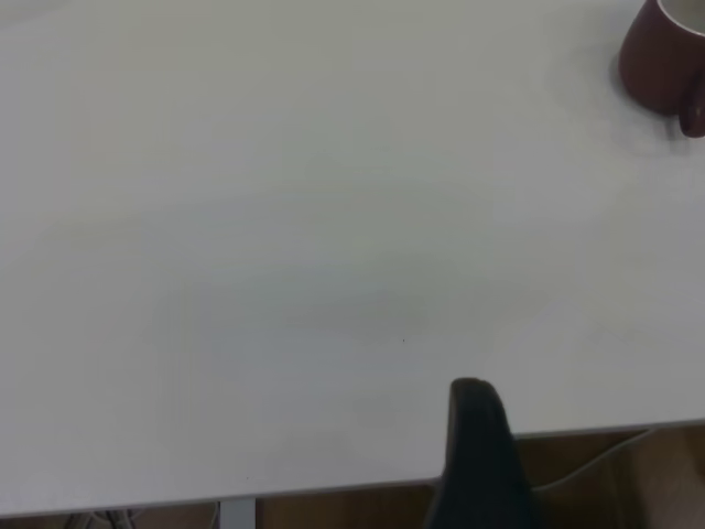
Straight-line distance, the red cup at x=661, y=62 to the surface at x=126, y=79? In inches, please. roughly 16.4 in
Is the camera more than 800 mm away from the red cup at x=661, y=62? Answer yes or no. no
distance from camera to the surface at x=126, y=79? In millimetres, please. roughly 568 mm
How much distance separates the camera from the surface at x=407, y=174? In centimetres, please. roughly 51.6 cm
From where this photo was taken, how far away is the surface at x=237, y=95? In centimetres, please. roughly 55.6 cm
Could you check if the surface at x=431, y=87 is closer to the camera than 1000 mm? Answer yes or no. yes
